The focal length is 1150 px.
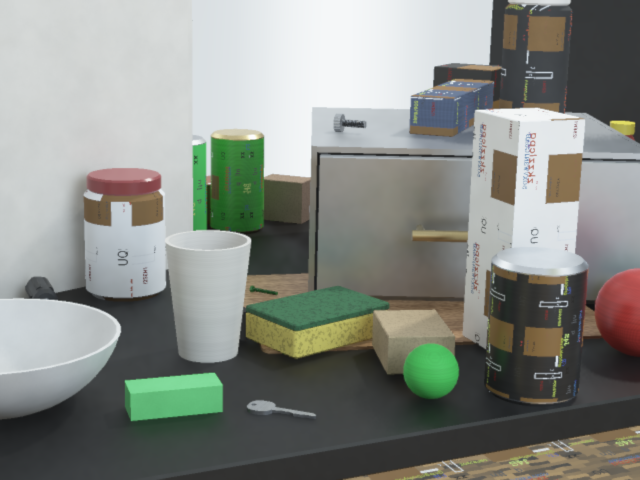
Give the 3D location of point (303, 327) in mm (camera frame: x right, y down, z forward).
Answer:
(-14, 73, 966)

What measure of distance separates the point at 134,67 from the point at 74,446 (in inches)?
19.35

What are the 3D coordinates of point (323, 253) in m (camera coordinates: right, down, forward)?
(0.003, 0.013, 1.121)

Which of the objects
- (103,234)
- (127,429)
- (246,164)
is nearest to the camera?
(127,429)

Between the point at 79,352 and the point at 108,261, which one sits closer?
the point at 79,352

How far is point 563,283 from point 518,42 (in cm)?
41.3

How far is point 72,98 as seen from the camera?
112.5 cm

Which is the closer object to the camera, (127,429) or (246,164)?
(127,429)

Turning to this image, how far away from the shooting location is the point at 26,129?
109.5 centimetres

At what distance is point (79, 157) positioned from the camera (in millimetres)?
1143

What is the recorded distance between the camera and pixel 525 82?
3.941ft

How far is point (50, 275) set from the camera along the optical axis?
1.144 m

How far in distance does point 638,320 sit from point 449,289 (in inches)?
8.52

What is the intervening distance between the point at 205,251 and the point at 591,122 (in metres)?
0.579

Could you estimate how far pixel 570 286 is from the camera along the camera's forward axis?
2.832 ft

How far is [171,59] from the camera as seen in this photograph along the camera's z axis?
1.200m

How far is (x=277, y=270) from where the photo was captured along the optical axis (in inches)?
49.36

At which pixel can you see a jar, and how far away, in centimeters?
[124,234], 110.6 centimeters
